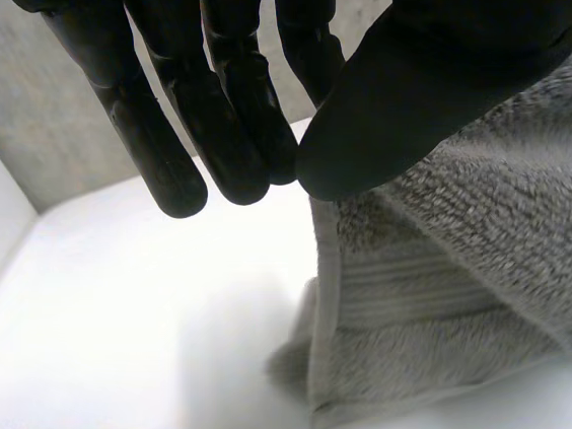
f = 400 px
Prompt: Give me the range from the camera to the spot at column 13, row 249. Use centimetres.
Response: about 60.9 centimeters

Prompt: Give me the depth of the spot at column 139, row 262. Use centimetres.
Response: about 47.1 centimeters

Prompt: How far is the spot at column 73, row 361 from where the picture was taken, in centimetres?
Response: about 35.9 centimeters

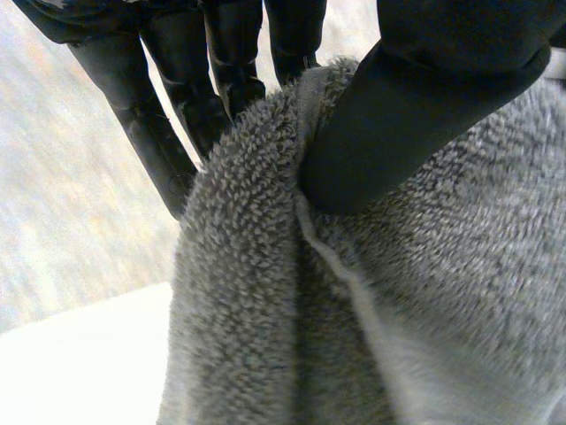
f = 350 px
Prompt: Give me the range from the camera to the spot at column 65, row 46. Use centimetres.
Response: about 55.9 centimeters

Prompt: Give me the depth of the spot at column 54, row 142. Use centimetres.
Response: about 58.6 centimeters

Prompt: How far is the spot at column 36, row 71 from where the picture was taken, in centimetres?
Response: about 55.8 centimeters

